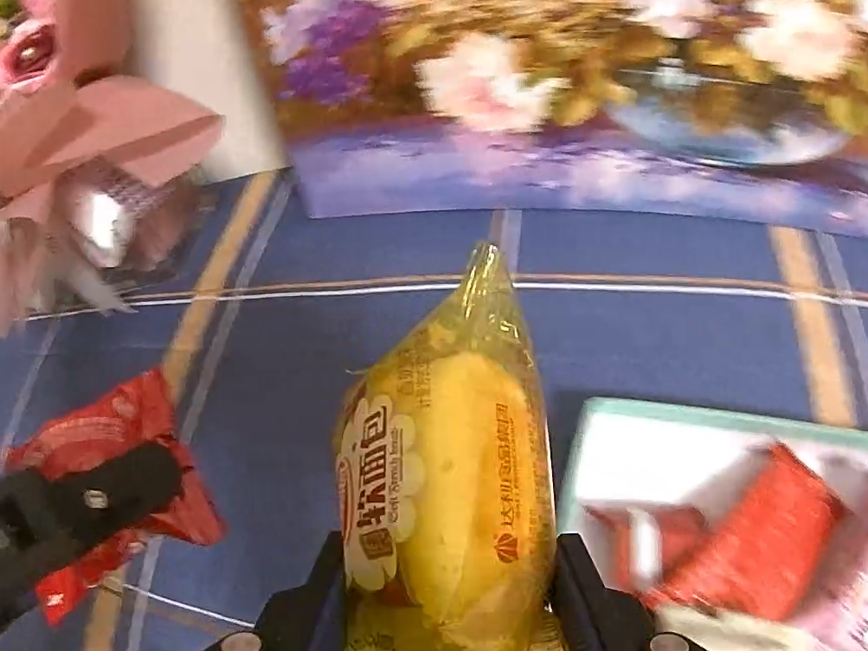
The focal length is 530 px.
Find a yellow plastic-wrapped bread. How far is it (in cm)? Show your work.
Position in the image: (446, 488)
Endpoints: (344, 546), (554, 509)
Size in the image = √((554 - 344)² + (546 - 509)²) = 213 px
Actual size ≈ 4.3 cm
Depth = focal length × actual size / size in the image = 530 × 4.3 / 213 = 10.7 cm
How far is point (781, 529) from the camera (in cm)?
21.3
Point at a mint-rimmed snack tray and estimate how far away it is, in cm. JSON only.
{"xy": [783, 430], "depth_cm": 23.3}
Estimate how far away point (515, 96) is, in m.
0.29
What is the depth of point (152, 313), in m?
0.40
